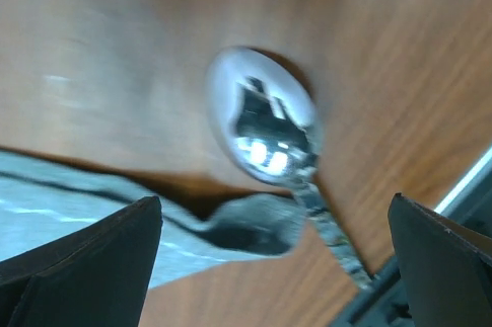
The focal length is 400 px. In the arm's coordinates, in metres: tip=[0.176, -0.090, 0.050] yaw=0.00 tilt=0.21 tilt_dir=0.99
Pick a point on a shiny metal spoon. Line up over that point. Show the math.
Shiny metal spoon: pixel (264, 114)
Going straight down, the gripper lands at: (266, 150)
Gap right in the image ≈ 0.000 m
Gap up in the image ≈ 0.015 m
Image right, in the arm's axes = (cos(yaw), sin(yaw)) = (cos(0.00), sin(0.00)) = (1.000, 0.000)
Image up, in the arm's axes = (-sin(yaw), cos(yaw)) = (0.000, 1.000)
Move = gap right · image right + gap up · image up = 0.000 · (1.000, 0.000) + 0.015 · (0.000, 1.000) = (0.000, 0.015) m
Goal = tip + move = (0.176, -0.090) + (0.000, 0.015) = (0.176, -0.075) m
Distance to move = √(0.000² + 0.015²) = 0.015 m
Lined up already (within 0.02 m)? 0.015 < 0.02, so yes
